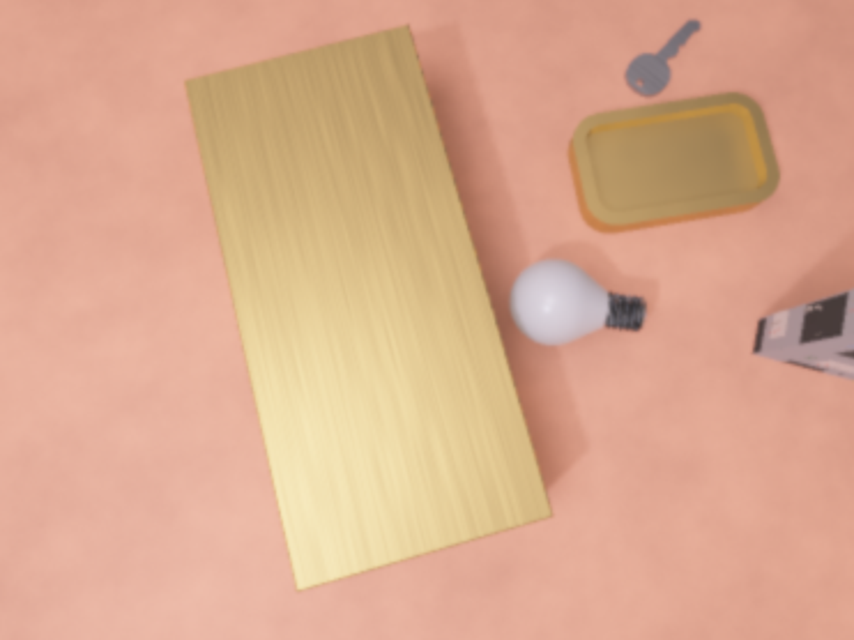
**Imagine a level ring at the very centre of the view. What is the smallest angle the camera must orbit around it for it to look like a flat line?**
81°.

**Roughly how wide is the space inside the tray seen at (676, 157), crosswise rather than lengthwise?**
44 millimetres.

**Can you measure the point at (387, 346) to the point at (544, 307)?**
66 millimetres.

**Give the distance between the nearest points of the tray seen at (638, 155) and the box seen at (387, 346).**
59 millimetres.

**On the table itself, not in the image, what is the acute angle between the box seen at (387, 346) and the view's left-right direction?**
75°.

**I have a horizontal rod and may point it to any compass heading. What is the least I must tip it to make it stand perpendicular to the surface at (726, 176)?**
90°.

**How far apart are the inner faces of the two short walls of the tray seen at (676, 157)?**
81 millimetres.

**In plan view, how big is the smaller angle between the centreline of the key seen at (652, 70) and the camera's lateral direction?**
47°.

